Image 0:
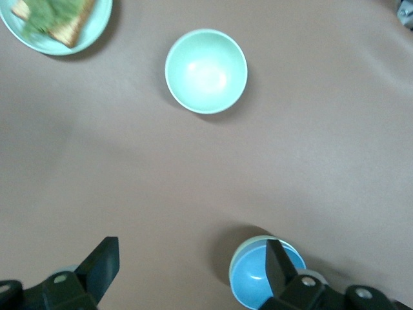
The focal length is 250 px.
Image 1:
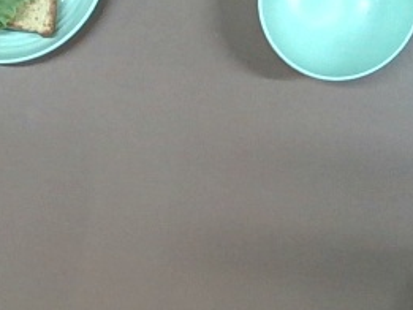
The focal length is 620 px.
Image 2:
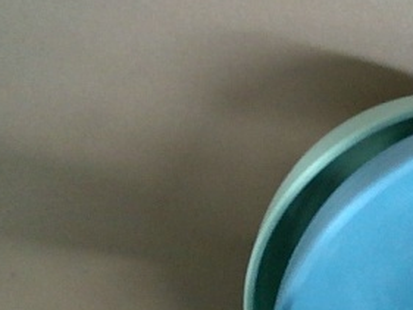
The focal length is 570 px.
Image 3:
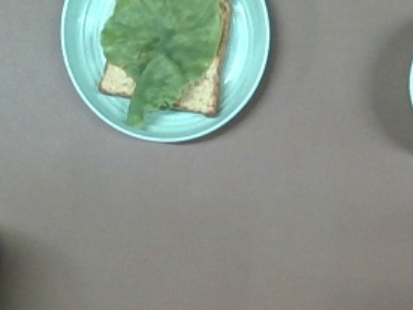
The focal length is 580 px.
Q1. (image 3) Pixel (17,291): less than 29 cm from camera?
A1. no

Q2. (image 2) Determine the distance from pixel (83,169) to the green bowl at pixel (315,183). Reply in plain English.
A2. Pixel (83,169) and the green bowl at pixel (315,183) are 9.1 cm apart.

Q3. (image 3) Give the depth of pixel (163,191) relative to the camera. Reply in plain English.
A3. Along the camera's viewing axis, pixel (163,191) is 60.0 cm out.

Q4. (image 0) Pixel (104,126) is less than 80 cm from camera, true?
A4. yes

